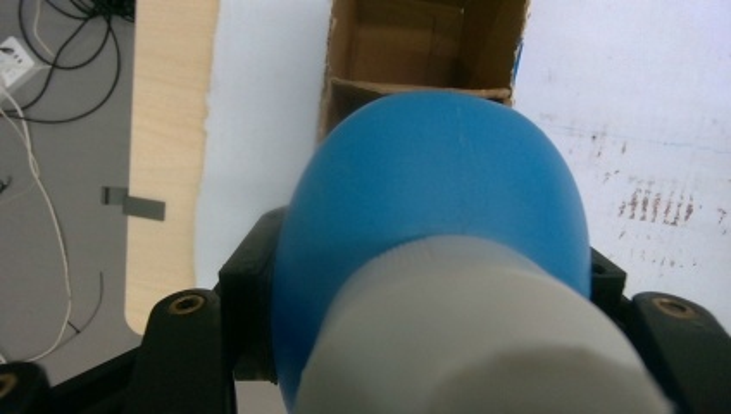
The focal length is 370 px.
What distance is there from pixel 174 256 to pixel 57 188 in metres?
0.836

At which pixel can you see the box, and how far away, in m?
[414,52], 0.339 m

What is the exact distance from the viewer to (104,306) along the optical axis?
3.361 ft

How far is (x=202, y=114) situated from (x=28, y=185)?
3.057 feet

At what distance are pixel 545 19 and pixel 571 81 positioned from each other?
0.201 ft

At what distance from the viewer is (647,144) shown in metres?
0.357

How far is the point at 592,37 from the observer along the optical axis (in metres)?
0.339

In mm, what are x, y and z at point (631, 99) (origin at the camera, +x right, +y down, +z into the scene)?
(253, -101, 349)

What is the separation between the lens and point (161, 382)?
0.062 m

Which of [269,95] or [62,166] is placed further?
[62,166]

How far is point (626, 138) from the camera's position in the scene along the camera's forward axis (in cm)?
35.6

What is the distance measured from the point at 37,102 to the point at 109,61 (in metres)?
0.218

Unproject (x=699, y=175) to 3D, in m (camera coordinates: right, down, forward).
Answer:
(0.327, -0.031, 0.362)

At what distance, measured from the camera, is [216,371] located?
6.4 cm

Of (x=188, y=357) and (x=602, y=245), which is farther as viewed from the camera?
(x=602, y=245)

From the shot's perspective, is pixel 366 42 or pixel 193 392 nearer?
pixel 193 392

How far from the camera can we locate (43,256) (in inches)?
39.19

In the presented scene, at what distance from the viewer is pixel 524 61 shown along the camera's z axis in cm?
34.4
